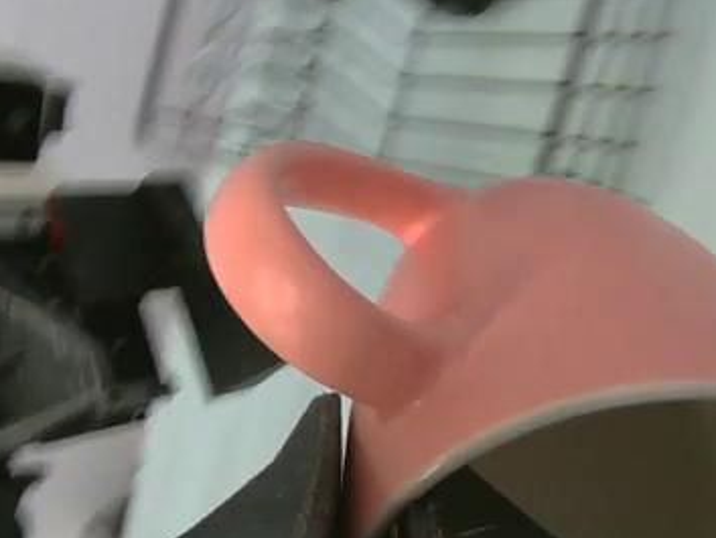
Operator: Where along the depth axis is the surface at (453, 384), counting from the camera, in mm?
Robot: In this image, the depth of the surface at (453, 384) is roughly 101 mm.
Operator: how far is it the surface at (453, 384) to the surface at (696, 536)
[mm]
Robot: The Euclidean distance from the surface at (453, 384) to the surface at (696, 536) measures 77 mm.
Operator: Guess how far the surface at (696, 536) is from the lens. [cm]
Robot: The distance from the camera to the surface at (696, 536) is 14.5 cm.
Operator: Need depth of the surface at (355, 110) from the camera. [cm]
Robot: Seen from the camera, the surface at (355, 110) lies at a depth of 62.9 cm.
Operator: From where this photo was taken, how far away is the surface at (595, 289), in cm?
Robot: The depth of the surface at (595, 289) is 10.7 cm.
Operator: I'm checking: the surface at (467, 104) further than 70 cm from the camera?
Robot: Nope
